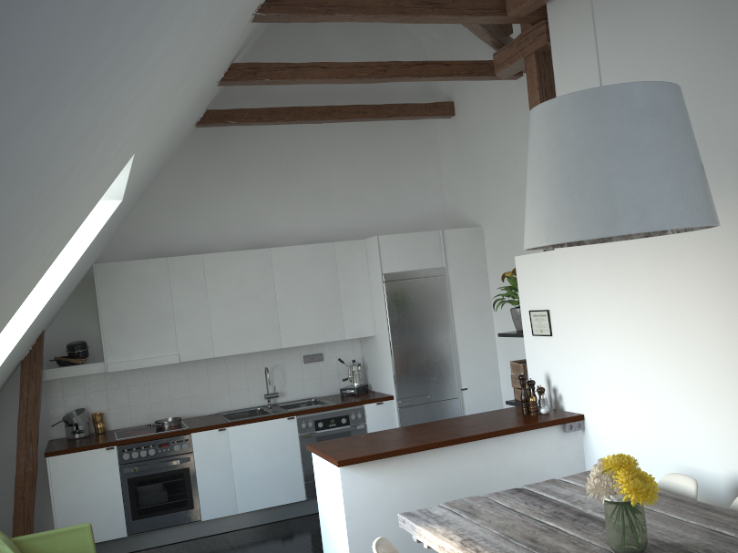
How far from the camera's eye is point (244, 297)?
23.4 feet

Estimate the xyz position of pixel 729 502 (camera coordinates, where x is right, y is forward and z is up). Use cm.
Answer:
(183, 403, -115)

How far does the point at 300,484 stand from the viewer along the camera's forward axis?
6.92 meters

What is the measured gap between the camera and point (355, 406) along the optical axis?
712 centimetres

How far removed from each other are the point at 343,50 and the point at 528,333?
378 centimetres

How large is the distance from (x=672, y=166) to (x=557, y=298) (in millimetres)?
2737

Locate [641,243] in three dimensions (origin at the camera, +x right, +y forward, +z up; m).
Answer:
(1.52, 4.49, 0.18)

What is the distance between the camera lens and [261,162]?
25.4ft

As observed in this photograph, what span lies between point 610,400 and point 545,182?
2.49 m

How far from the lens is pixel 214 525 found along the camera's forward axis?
22.0 ft

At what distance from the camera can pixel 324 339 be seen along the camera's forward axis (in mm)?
7362

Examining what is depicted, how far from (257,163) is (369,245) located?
135 cm

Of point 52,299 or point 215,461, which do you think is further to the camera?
point 215,461

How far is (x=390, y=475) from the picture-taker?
15.7 feet

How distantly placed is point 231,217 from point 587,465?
4.04 metres

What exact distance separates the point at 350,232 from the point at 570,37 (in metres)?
3.51

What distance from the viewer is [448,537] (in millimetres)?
3404

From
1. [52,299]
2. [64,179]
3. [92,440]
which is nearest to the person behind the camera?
[64,179]

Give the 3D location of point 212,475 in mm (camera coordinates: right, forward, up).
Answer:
(-1296, 6687, -1649)

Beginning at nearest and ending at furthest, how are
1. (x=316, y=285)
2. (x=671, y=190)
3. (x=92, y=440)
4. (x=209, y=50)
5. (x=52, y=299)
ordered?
1. (x=671, y=190)
2. (x=209, y=50)
3. (x=52, y=299)
4. (x=92, y=440)
5. (x=316, y=285)

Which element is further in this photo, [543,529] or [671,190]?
[543,529]

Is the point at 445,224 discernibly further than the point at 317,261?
Yes

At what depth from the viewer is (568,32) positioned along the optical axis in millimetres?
4948
